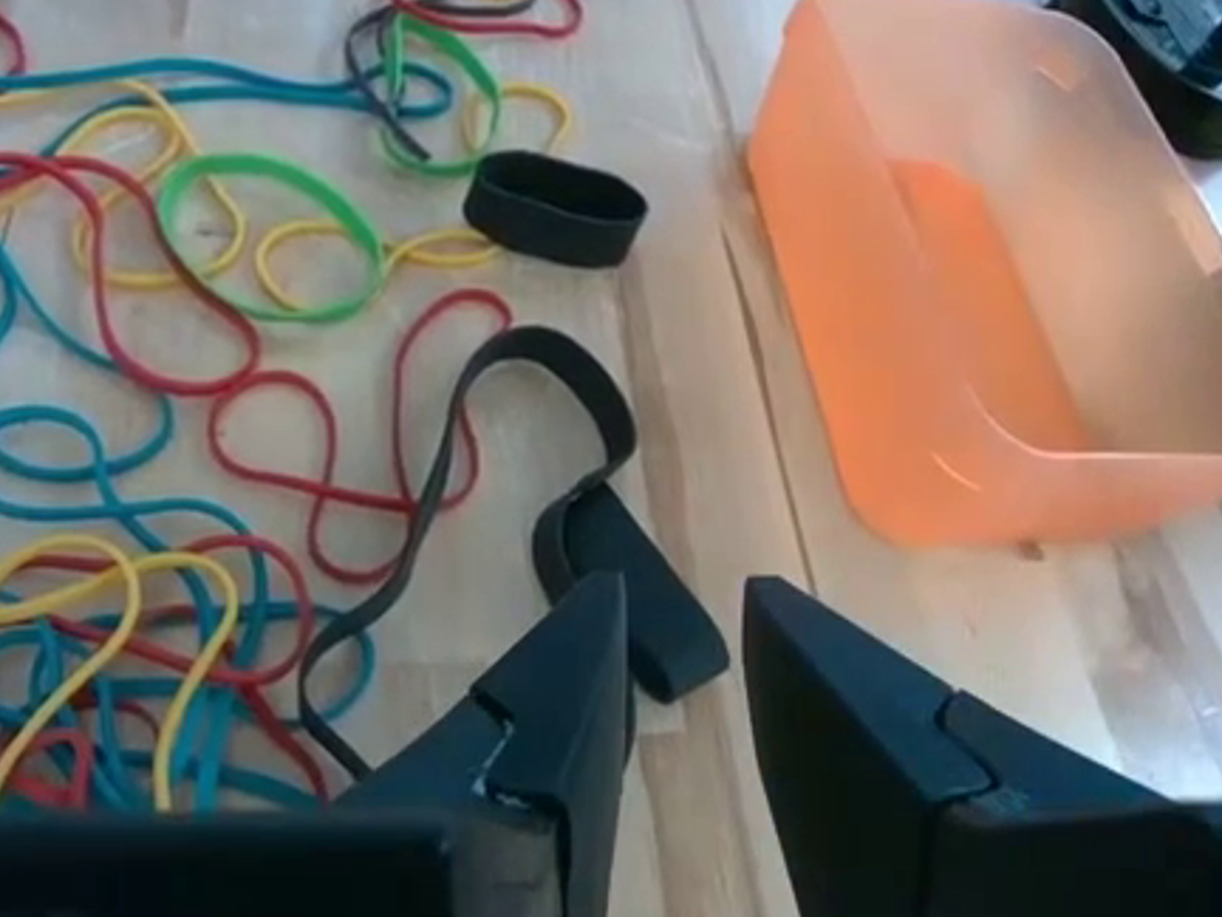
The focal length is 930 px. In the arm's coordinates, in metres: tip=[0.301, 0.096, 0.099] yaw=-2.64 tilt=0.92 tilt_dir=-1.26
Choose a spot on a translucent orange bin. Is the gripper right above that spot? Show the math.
Translucent orange bin: at (1065, 391)
Spot straight below the gripper: (538, 807)
Error right in the picture: about 0.187 m
Error up in the picture: about 0.154 m
Picture right, in the arm's axes = (cos(yaw), sin(yaw)) = (cos(-2.64), sin(-2.64)) = (-0.877, -0.481)
Picture up, in the arm's axes = (-sin(yaw), cos(yaw)) = (0.481, -0.877)
Move = error right * picture right + error up * picture up = 0.187 * (-0.877, -0.481) + 0.154 * (0.481, -0.877) = (-0.090, -0.225) m
Target = tip + move = (0.301, 0.096) + (-0.090, -0.225) = (0.211, -0.129) m
Length of the move = sqrt((-0.090)^2 + (-0.225)^2) = 0.242 m
Lined up (within 0.02 m)? 0.242 >= 0.02, so no
